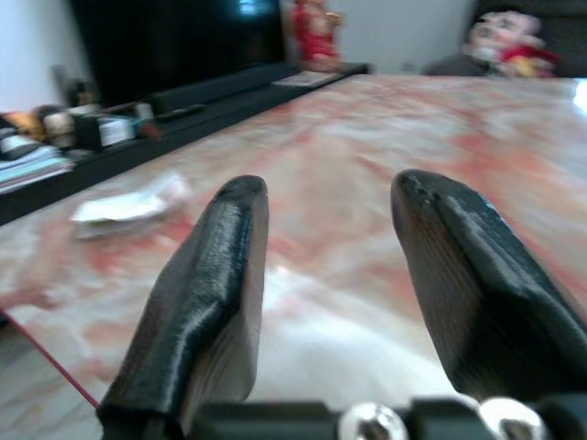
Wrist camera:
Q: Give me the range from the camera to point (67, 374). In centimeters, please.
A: about 21.9 cm
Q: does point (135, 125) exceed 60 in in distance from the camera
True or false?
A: false
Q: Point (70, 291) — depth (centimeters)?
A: about 28.6 cm
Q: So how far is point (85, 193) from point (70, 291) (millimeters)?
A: about 203 mm
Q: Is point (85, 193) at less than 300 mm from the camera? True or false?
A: false
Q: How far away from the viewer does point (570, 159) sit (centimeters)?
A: about 39.9 cm
